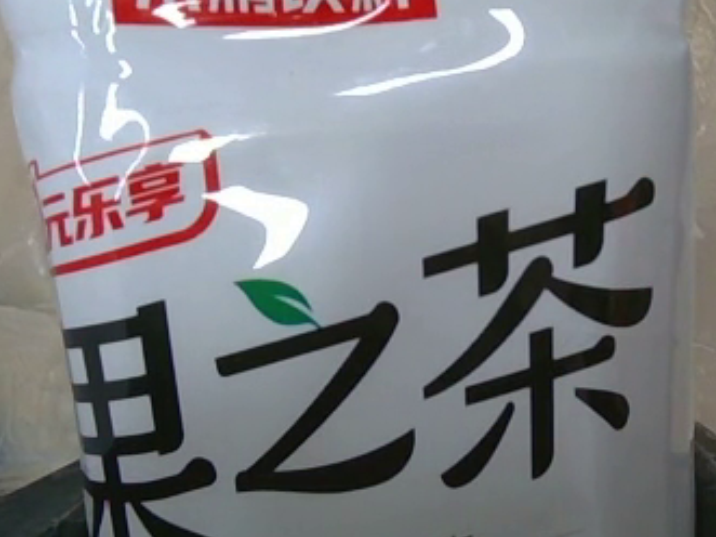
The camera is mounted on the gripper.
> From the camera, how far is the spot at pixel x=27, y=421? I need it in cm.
27.5 cm
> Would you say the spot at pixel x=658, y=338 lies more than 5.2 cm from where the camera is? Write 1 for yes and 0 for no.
1
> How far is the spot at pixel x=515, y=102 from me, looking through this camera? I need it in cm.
7.1 cm
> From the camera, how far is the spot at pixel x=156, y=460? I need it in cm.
8.0 cm
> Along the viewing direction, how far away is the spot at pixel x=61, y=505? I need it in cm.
9.8 cm
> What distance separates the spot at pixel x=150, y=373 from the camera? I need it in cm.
7.8 cm
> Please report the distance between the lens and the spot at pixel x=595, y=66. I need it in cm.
7.0 cm
